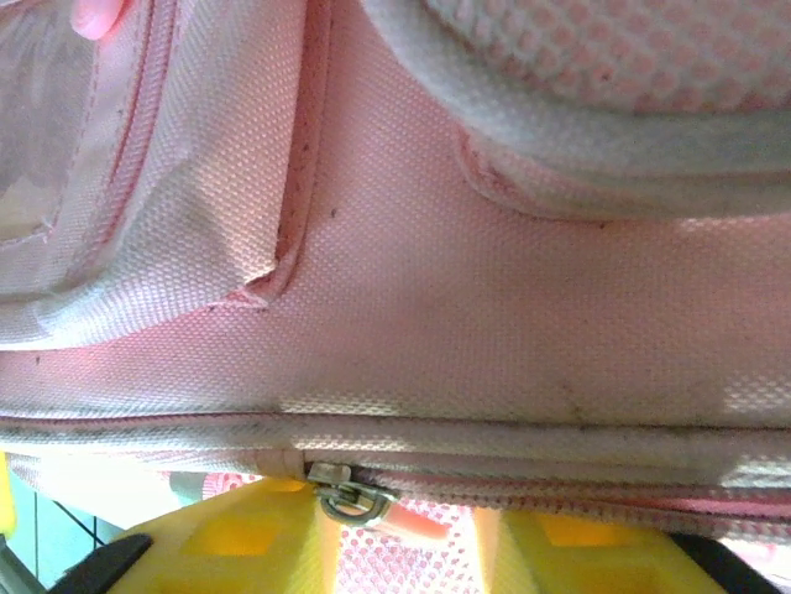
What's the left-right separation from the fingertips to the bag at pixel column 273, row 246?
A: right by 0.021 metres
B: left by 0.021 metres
B

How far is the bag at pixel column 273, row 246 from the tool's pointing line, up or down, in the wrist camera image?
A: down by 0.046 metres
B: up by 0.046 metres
B

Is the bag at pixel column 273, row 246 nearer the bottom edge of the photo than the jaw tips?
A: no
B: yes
A

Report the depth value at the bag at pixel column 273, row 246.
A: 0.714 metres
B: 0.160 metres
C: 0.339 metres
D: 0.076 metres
D

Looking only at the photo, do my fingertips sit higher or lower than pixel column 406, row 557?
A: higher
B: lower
A

